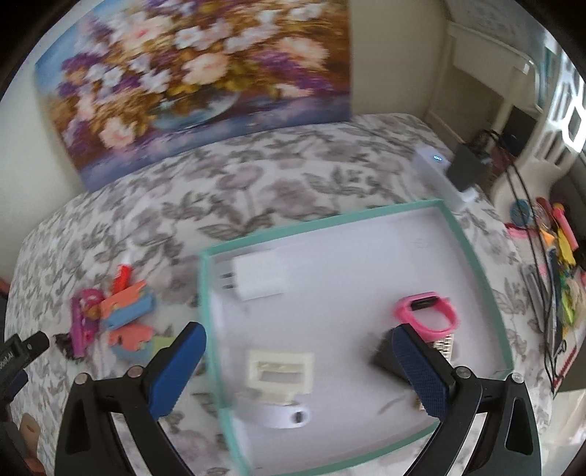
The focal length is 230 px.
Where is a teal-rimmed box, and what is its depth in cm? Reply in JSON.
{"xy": [458, 235], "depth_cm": 22.1}
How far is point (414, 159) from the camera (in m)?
0.297
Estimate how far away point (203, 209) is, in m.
0.278
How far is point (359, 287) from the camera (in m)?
0.219
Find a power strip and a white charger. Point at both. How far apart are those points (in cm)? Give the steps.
Power strip: at (438, 172), depth ≈ 26.5 cm
White charger: at (256, 276), depth ≈ 20.1 cm
Difference across the image ≈ 28.1 cm
Depth difference = 26.5 − 20.1 = 6.4 cm
Distance = √(difference across the image² + depth difference²) = √(28.1² + 6.4²) = 28.8 cm
